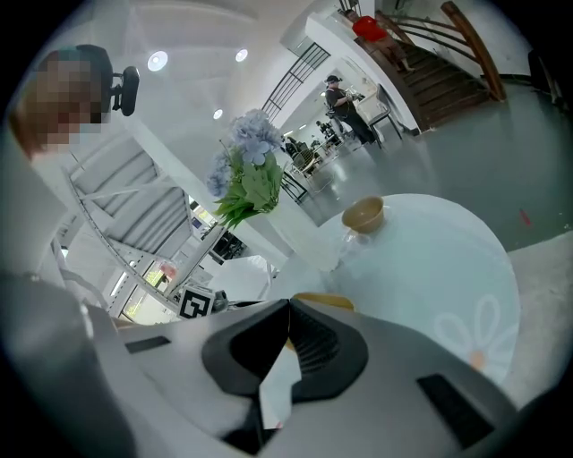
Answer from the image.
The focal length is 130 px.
delta depth the spot at (x=363, y=133) vs the small tan bowl at pixel (x=363, y=215), in cm? Number only. 157.5
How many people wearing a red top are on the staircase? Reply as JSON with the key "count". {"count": 1}
Please tell me whether the spot at (x=266, y=136) or the spot at (x=254, y=319) is farther from the camera. spot at (x=266, y=136)
Which has the lower depth value, the spot at (x=389, y=199) or the spot at (x=410, y=224)? spot at (x=410, y=224)
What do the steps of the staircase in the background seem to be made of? The steps seem to be made of dark wood.
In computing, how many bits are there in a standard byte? A standard byte has eight bits.
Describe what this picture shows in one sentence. A wide-angle view from a gripper shows a round pale table with a brown bowl and blue flowers nearby, in a bright indoor space with a staircase and people in the background.
